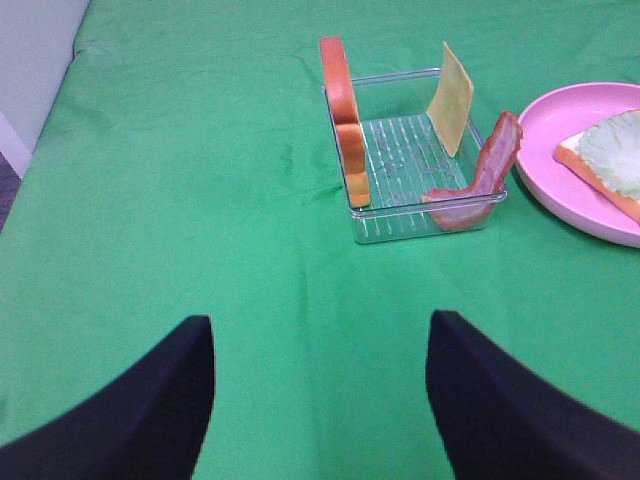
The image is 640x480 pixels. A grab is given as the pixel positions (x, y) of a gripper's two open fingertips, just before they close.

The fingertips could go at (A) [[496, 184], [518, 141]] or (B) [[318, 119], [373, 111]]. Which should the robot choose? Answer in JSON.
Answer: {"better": "B", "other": "off_balance"}

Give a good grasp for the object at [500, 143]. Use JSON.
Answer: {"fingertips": [[420, 139], [527, 148]]}

